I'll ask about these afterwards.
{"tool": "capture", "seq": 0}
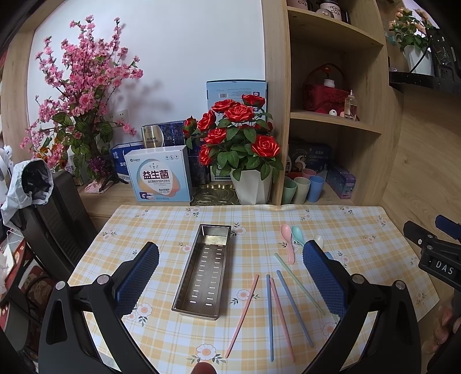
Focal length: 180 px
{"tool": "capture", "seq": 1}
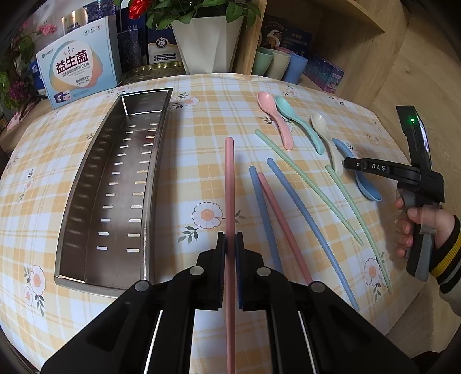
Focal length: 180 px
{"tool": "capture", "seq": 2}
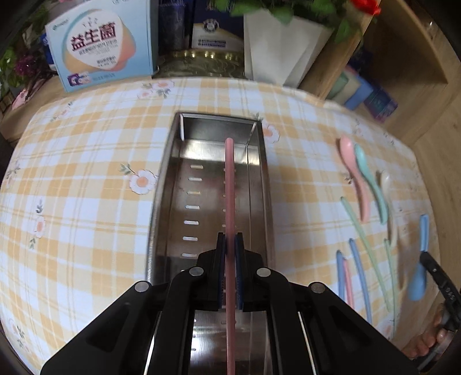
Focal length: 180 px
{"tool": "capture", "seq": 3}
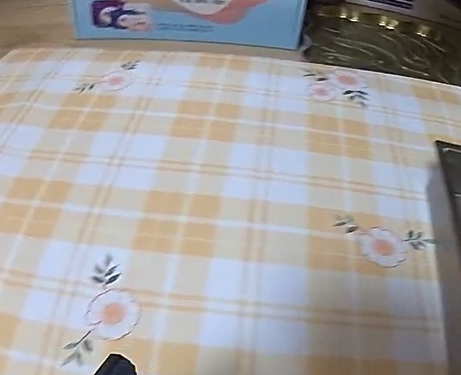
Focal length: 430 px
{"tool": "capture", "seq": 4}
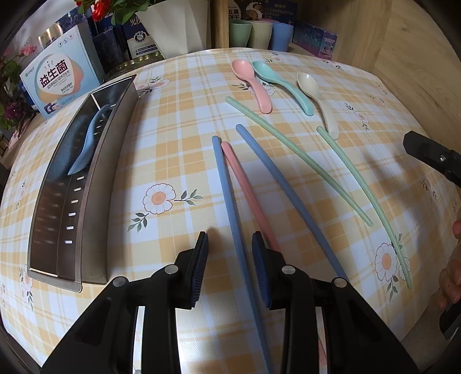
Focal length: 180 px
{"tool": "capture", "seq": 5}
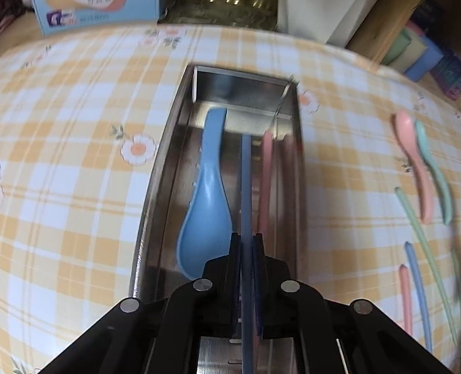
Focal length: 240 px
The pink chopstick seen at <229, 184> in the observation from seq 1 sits 15.2 cm from the camera.
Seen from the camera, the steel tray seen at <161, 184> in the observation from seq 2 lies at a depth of 13.7 cm.
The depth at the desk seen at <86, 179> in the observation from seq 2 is 16.3 cm.
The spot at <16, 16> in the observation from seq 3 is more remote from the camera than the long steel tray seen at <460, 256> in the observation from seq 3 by 34.6 cm.
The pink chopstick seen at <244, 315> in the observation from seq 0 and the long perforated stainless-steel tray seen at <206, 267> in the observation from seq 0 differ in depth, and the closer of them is the pink chopstick.
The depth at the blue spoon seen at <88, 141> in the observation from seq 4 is 16.8 cm.
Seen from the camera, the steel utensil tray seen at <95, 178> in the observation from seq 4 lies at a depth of 11.7 cm.
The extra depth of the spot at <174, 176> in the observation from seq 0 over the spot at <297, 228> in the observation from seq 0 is 16.9 cm.
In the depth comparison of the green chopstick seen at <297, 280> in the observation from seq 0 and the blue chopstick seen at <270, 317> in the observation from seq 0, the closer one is the blue chopstick.
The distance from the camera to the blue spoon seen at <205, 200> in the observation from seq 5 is 16.1 cm.
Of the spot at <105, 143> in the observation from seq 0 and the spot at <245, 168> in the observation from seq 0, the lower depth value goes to the spot at <245, 168> in the observation from seq 0.
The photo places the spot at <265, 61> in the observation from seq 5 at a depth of 25.9 cm.
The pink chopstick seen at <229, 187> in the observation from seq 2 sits 13.9 cm from the camera.
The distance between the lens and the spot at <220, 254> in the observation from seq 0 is 47.7 cm.
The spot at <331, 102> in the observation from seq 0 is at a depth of 59.9 cm.
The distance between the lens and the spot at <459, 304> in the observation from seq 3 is 19.8 cm.
